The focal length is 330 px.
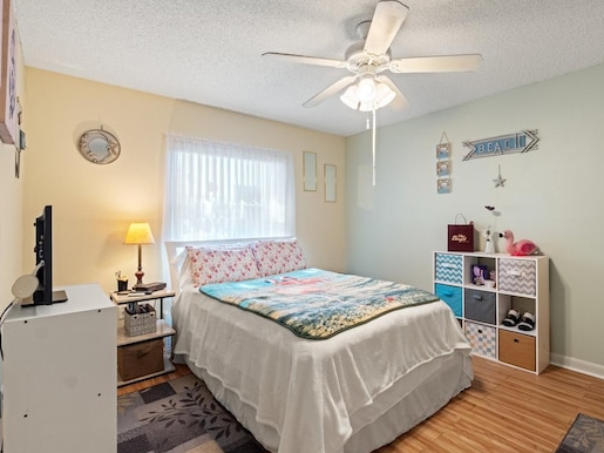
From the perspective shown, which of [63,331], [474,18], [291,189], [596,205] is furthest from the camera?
[291,189]

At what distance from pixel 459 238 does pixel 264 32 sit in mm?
2599

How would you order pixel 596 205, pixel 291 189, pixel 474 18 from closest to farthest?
pixel 474 18
pixel 596 205
pixel 291 189

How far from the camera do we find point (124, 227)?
325cm

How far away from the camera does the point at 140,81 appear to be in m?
3.05

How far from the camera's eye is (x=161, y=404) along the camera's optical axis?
7.99 ft

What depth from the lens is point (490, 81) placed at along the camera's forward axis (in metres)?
2.84

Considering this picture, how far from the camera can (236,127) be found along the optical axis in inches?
153

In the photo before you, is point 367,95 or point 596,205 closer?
point 367,95

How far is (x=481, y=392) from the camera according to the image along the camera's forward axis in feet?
7.92

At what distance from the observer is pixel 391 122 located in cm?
412

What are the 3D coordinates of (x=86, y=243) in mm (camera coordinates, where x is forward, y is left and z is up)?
(3067, 1898, -146)

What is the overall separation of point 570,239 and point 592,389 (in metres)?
1.17

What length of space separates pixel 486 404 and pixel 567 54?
2.68m

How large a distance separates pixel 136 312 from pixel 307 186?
8.33 feet

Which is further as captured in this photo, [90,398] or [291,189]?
[291,189]

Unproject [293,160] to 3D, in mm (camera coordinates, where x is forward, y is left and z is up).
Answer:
(4357, 93, 886)

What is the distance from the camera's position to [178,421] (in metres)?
2.22

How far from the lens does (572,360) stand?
2.70 meters

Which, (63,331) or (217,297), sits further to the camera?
(217,297)

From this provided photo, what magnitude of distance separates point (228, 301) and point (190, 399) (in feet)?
2.44

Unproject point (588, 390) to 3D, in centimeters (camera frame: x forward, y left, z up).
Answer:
(237, -219, -125)

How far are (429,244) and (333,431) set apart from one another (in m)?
2.70
